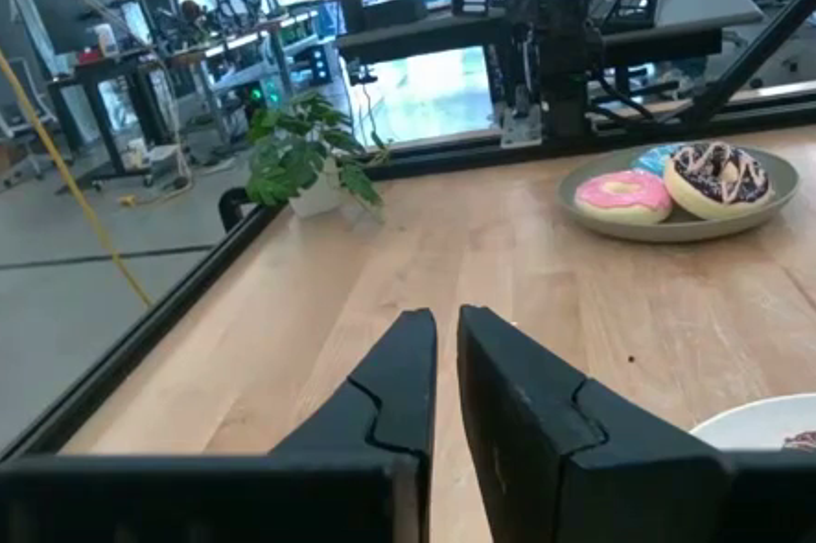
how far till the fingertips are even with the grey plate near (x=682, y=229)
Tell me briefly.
30.4cm along the approach axis.
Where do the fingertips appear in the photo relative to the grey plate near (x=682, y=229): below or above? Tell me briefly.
The fingertips appear below the grey plate near (x=682, y=229) in the photo.
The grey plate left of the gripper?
No.
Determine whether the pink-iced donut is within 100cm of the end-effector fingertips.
Yes.
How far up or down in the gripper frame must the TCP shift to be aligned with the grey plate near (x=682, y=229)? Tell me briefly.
Shift 9.9cm down.
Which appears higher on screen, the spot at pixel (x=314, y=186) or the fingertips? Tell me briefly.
In the 2D image, the spot at pixel (x=314, y=186) appears higher than the fingertips.
